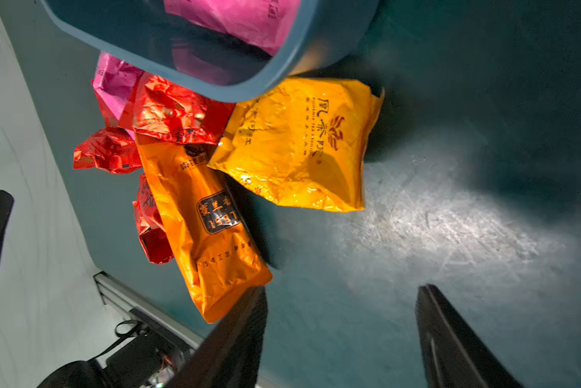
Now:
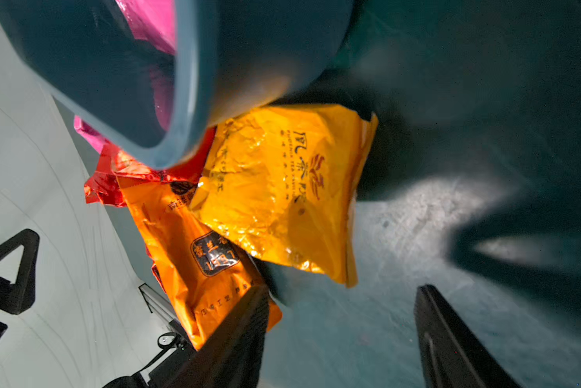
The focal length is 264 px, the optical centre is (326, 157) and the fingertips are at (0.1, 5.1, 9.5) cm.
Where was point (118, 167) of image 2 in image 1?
[140, 124]
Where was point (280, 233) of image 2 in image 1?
[301, 177]
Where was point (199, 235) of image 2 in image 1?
[206, 195]
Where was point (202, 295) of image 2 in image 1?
[205, 249]
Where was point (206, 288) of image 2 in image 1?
[208, 244]
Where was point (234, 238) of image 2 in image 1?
[254, 185]
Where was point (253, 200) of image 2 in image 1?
[276, 154]
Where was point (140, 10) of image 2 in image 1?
out of view
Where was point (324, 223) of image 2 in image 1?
[340, 168]
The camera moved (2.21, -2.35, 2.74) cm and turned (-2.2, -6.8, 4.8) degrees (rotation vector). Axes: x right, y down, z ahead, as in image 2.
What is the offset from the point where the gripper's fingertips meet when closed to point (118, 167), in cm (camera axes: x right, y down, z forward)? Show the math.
Match in image 1: (140, 124)
Lens distortion: small
With the camera's turn undone = (140, 124) rotated by (2.2, 6.8, -4.8) degrees = (180, 130)
Parallax in x = 180 - 118 = 62 px
Pixels from centre = 180 - 326 = -146 px
Depth = (focal length * move right - pixels from centre * move ahead) / parallax = (264 * 2.21 - (-146) * 2.74) / 62 = (583.44 - (-400.04)) / 62 = 983.48 / 62 = 15.9 cm
Right of the camera = (x - centre x) * depth / focal length = (118 - 326) * 15.9 / 264 = -12.5 cm
Down from the camera = (y - centre y) * depth / focal length = (167 - 157) * 15.9 / 264 = 0.6 cm
From the fingertips = (right, down, depth) - fingertips = (-12.5, 0.6, 15.9) - (0.1, 5.1, 9.5) = (-12.6, -4.5, 6.4) cm
Between the fingers? no
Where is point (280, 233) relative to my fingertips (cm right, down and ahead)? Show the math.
Match in image 1: (301, 177)
Lens distortion: small
With the camera's turn undone = (301, 177) rotated by (2.2, 6.8, -4.8) degrees = (334, 167)
Parallax in y = 167 - 233 = -66 px
Pixels from centre = 167 - 157 = 10 px
Depth = (focal length * move down - pixels from centre * move ahead) / parallax = (264 * (-2.35) - 10 * 2.74) / (-66) = (-620.4 - 27.4) / (-66) = -647.8 / (-66) = 9.8 cm
Right of the camera ≈ -1.7 cm
Down from the camera ≈ 2.6 cm
From the fingertips = (right, down, depth) - fingertips = (-1.7, 2.6, 9.8) - (0.1, 5.1, 9.5) = (-1.8, -2.5, 0.3) cm
Between the fingers? no
